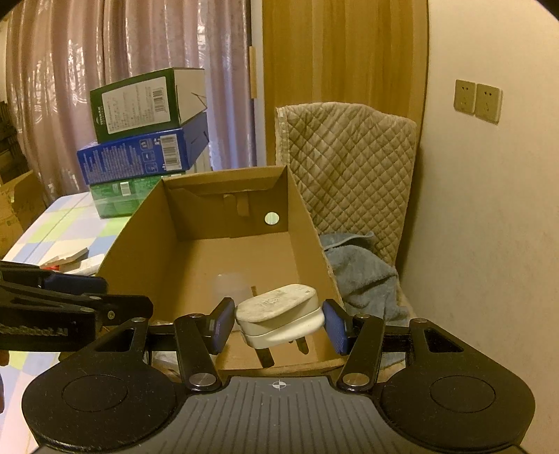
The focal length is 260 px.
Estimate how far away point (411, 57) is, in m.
0.562
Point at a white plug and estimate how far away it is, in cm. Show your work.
Pixel: (284, 314)
Opposite edges: (240, 330), (319, 303)
Size in pixels = sqrt((319 - 240)^2 + (330 - 303)^2) = 83 px
True size: about 4.2 cm
Distance from the camera = focal length * true size / size in pixels = 260 * 4.2 / 83 = 13.2 cm
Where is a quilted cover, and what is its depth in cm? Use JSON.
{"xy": [350, 156], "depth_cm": 67.2}
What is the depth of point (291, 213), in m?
0.419
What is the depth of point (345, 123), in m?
0.629
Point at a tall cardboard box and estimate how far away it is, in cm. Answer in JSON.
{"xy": [198, 227], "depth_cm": 44.9}
